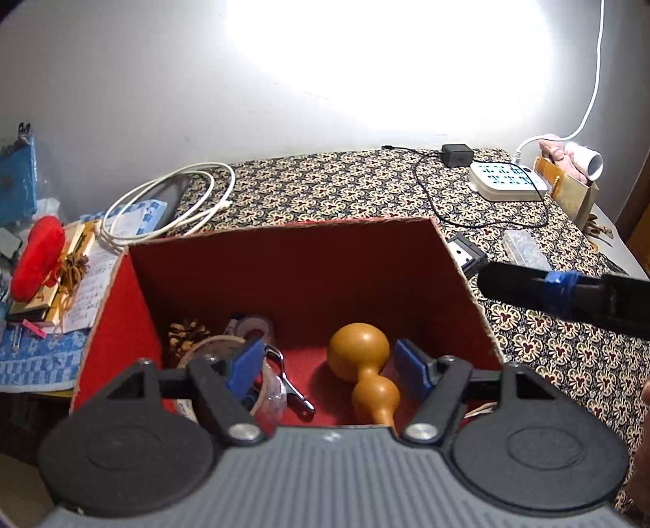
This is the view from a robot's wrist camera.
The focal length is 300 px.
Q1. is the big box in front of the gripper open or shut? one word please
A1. open

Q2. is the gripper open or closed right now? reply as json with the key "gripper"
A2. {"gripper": "open"}

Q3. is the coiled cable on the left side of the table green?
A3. no, the coiled cable on the left is white.

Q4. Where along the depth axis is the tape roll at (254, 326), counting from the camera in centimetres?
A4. 30.6

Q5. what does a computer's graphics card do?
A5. it processes and renders the images that get shown on the screen.

